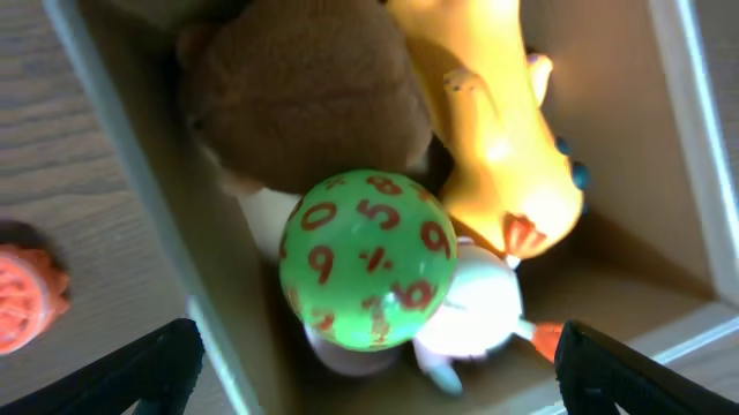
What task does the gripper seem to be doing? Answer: It seems to be picking toys out of a box or putting them into it.
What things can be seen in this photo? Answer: A box, a green ball, a brown toy, a yellow toy, a white toy and an orange-red object
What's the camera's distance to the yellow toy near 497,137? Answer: The yellow toy near 497,137 sits about 6.0 inches away.
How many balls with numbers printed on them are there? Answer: Just one
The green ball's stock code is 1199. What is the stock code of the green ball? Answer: The green ball's stock code is 1199.
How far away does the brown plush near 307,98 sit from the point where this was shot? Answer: The brown plush near 307,98 sits about 5.1 inches away.
